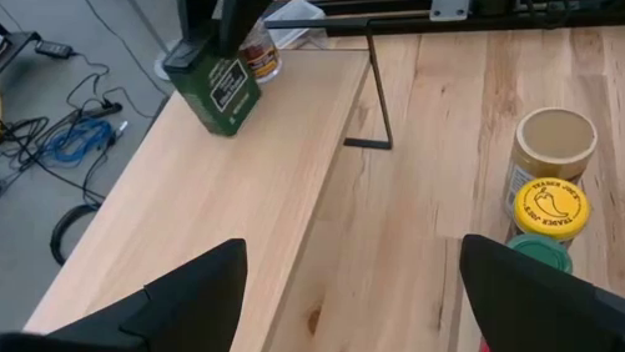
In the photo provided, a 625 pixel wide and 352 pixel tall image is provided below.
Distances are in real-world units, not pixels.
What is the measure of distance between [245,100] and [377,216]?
0.626ft

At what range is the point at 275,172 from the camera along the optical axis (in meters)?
0.328

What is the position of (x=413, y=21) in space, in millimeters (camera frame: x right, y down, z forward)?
(147, -224, 591)

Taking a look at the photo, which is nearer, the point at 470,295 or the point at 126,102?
the point at 470,295

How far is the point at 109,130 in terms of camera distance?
76.59 inches

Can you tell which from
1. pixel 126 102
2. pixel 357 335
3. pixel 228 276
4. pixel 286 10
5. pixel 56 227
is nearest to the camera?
pixel 228 276

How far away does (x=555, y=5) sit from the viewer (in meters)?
0.525

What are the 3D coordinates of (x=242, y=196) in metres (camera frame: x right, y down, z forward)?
(-0.055, 0.017, 0.323)

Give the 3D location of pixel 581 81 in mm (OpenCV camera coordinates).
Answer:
(320, -112, 474)

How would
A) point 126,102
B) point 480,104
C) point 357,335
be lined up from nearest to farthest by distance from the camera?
point 357,335 < point 480,104 < point 126,102

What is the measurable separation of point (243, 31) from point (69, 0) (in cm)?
332.6

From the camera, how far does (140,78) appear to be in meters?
2.141

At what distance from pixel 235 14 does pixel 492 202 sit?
1.015 ft

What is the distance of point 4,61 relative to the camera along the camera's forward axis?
7.895 feet

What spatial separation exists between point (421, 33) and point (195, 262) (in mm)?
588

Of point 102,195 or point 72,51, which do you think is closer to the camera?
point 102,195

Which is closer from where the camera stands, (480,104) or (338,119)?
(338,119)

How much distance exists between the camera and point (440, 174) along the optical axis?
455 millimetres

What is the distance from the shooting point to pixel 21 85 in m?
2.443

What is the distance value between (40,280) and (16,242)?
0.280 meters

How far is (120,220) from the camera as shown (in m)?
0.345

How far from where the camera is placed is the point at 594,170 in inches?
16.07

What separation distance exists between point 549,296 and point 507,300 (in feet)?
0.044
